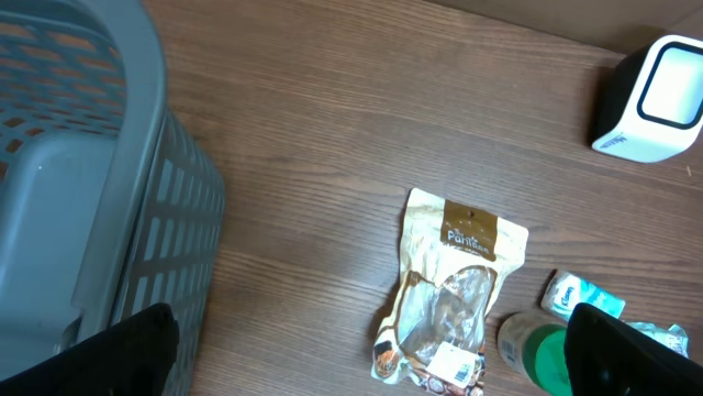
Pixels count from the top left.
Which way should the gripper move sideways to get away from the printed barcode seen at column 462, row 374, left or right?
Answer:
Left
The gripper should back off from the grey slatted basket seen at column 113, row 187; which way should it move sideways?
Answer:
Right
The printed barcode seen at column 462, row 374 doesn't move, so does the grey slatted basket seen at column 113, row 187 have to travel farther from the camera or closer to the camera to get to it?
Answer:
Farther
In the image, is the grey slatted basket seen at column 113, row 187 down or up with respect to the printed barcode seen at column 462, row 374?
Answer:
Up
